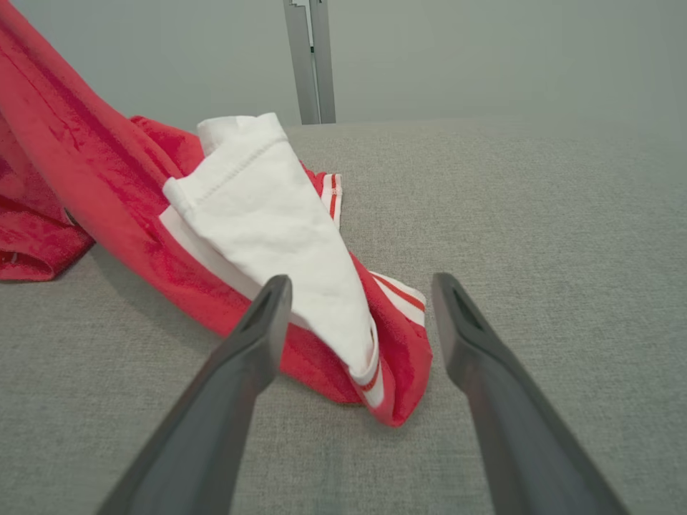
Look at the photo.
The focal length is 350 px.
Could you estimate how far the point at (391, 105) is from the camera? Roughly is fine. 61 centimetres.
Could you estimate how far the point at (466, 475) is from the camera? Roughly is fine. 14 centimetres.
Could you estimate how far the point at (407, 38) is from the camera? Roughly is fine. 54 centimetres.
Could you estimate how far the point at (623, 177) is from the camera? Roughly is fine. 29 centimetres.
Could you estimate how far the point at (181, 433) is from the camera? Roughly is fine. 6 centimetres.
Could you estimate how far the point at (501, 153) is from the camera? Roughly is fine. 33 centimetres.
